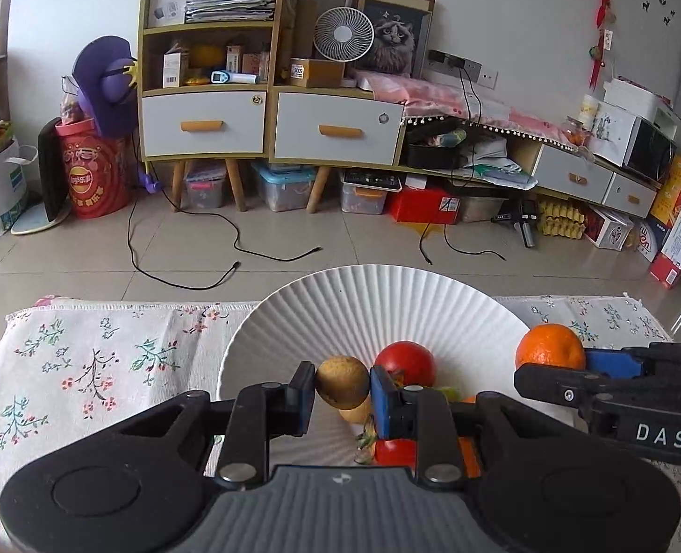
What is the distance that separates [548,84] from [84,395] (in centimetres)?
167.0

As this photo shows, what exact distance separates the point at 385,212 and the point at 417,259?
10.47 inches

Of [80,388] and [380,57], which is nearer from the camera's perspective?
[80,388]

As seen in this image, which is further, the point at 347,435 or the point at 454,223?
the point at 454,223

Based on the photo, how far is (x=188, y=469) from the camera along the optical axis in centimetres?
5.6

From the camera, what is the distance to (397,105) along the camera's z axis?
89.8 cm

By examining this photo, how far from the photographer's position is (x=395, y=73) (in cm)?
106.0

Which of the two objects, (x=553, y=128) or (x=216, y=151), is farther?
(x=553, y=128)

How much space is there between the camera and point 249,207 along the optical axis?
3.545 feet

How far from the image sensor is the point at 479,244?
1101 millimetres

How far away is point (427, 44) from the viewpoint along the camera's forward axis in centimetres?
101.5

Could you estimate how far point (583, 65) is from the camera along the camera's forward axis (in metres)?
1.048

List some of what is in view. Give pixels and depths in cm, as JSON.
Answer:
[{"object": "floral cloth", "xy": [95, 345], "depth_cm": 21.2}, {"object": "small brown fruit", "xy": [343, 380], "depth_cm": 13.8}, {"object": "white fluted plate", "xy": [366, 299], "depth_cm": 24.8}]

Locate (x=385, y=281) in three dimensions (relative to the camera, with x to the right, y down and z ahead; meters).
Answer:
(0.033, 0.004, 0.255)

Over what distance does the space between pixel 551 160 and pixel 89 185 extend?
157.9 centimetres

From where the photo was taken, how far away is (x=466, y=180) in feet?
3.463

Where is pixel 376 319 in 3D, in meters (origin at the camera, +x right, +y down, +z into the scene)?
(0.025, 0.030, 0.244)

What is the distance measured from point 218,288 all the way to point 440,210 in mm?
759
